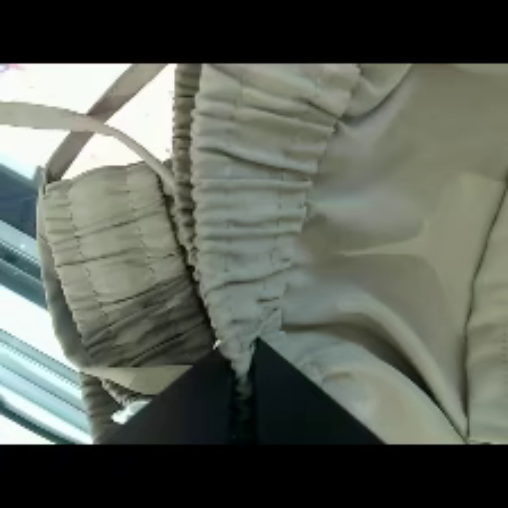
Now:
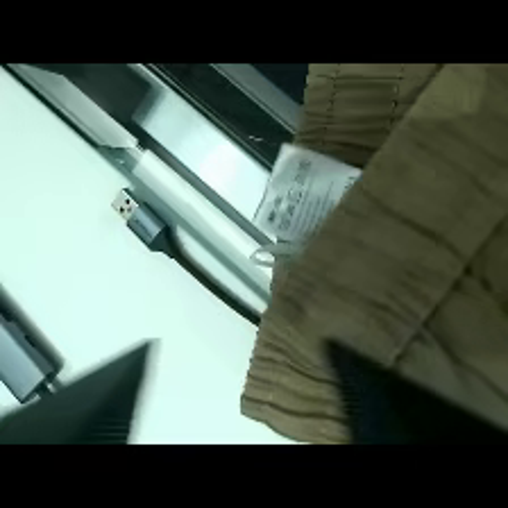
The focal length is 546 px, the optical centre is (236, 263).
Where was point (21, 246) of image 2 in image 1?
out of view
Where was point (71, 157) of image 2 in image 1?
out of view
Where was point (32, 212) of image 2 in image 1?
out of view
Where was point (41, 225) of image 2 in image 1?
out of view
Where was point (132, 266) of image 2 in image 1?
out of view
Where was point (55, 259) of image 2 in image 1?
out of view
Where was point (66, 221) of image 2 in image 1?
out of view
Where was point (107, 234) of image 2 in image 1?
out of view
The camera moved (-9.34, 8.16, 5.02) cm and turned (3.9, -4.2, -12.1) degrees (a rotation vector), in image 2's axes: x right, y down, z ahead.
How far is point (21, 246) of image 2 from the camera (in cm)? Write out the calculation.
Match in image 1: out of view, so can't triangulate
Estimated depth ≈ 33.2 cm
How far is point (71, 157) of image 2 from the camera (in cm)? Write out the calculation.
Match in image 1: out of view, so can't triangulate
Estimated depth ≈ 31.0 cm
